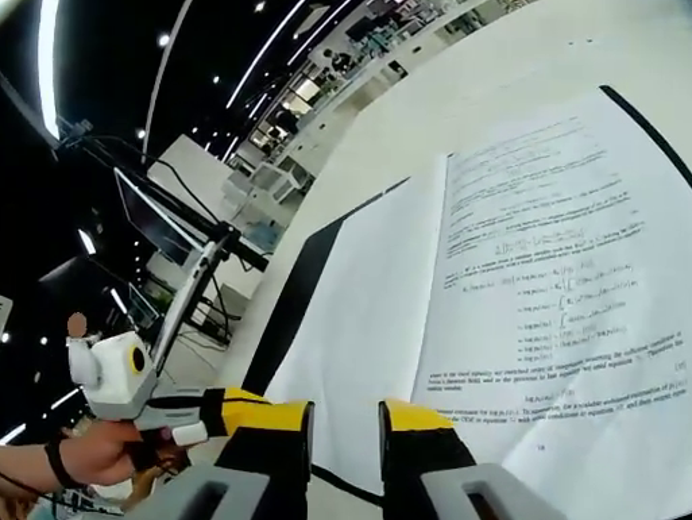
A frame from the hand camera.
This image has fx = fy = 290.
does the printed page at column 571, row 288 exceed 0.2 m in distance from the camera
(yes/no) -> no
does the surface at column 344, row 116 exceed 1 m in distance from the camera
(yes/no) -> yes
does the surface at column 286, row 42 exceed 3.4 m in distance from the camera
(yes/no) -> yes
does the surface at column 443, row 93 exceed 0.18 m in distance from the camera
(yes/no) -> yes
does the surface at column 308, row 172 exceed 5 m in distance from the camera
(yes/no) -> no
